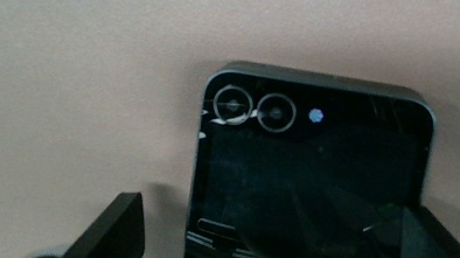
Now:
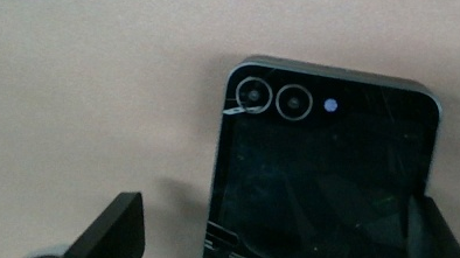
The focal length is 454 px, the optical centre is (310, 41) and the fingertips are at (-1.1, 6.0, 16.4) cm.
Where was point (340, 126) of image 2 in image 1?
[326, 138]
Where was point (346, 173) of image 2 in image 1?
[332, 185]
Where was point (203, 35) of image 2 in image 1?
[177, 40]
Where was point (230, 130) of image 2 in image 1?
[209, 141]
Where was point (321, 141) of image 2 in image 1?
[306, 154]
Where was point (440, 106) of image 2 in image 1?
[434, 115]
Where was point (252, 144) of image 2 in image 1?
[232, 155]
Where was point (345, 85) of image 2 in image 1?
[331, 95]
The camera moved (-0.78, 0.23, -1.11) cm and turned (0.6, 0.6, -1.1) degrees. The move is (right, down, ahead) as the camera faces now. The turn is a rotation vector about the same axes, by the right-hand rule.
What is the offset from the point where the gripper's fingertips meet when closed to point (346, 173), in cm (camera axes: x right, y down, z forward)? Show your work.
In image 1: (332, 185)
Lens distortion: small
Without the rotation = (332, 185) rotated by (-0.6, -0.6, 1.1) degrees = (324, 191)
Parallax in x = 324 − 346 = -22 px
Pixels from centre = 324 − 310 = 14 px
Depth = (focal length × move right − pixels from centre × move ahead) / parallax = (454 × (-0.78) − 14 × (-1.11)) / (-22) = (-354.12 − (-15.54)) / (-22) = -338.58 / (-22) = 15.4 cm
Right of the camera = (x − centre x) × depth / focal length = (346 − 310) × 15.4 / 454 = 1.2 cm
Down from the camera = (y − centre y) × depth / focal length = (173 − 41) × 15.4 / 454 = 4.5 cm
From the fingertips = (right, down, depth) − fingertips = (1.2, 4.5, 15.4) − (-1.1, 6.0, 16.4) = (2.3, -1.5, -1.0) cm
Between the fingers? maybe
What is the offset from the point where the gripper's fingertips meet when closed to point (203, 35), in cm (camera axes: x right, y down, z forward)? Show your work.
In image 1: (177, 40)
Lens distortion: small
Without the rotation = (177, 40) rotated by (-0.6, -0.6, 1.1) degrees = (172, 42)
Parallax in x = 172 − 203 = -31 px
Pixels from centre = 172 − 310 = -138 px
Depth = (focal length × move right − pixels from centre × move ahead) / parallax = (454 × (-0.78) − (-138) × (-1.11)) / (-31) = (-354.12 − 153.18) / (-31) = -507.3 / (-31) = 16.4 cm
Right of the camera = (x − centre x) × depth / focal length = (203 − 310) × 16.4 / 454 = -3.9 cm
Down from the camera = (y − centre y) × depth / focal length = (35 − 41) × 16.4 / 454 = -0.2 cm
From the fingertips = (right, down, depth) − fingertips = (-3.9, -0.2, 16.4) − (-1.1, 6.0, 16.4) = (-2.8, -6.2, 0.0) cm
Between the fingers? no
